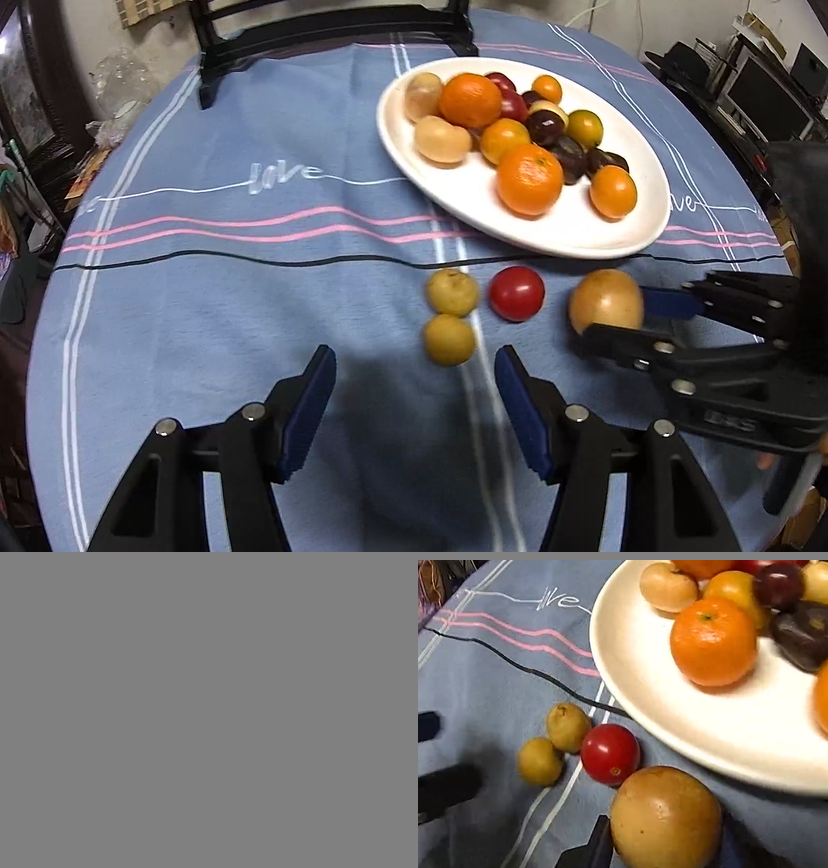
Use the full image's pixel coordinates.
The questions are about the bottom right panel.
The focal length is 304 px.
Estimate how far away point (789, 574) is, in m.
0.130
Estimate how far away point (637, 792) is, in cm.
10.9
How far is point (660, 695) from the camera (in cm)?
15.9
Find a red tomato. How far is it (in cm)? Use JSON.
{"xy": [610, 753], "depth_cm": 14.1}
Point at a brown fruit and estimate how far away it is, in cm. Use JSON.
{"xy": [666, 821], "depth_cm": 10.1}
